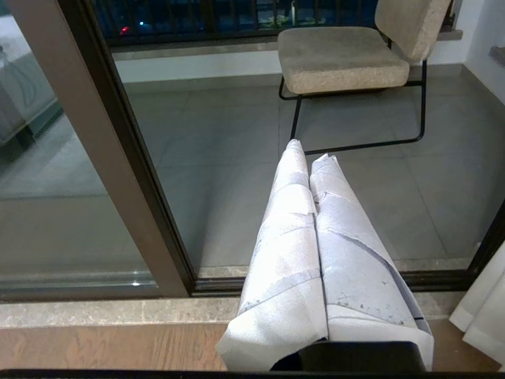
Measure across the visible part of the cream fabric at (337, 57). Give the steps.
True span ≈ 51.9 cm
Edges: (280, 62), (394, 54)
Apparent span = √((394 − 280)² + (62 − 54)²) = 114 px
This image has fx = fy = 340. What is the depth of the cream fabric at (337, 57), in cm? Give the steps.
Distance from the camera = focal length × true span / apparent span = 340 × 51.9 / 114 = 154.8 cm
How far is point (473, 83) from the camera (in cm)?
206.3
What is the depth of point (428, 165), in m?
1.578
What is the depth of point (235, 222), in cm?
139.5
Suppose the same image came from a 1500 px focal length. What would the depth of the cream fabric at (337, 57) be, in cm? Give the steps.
Distance from the camera = focal length × true span / apparent span = 1500 × 51.9 / 114 = 682.9 cm
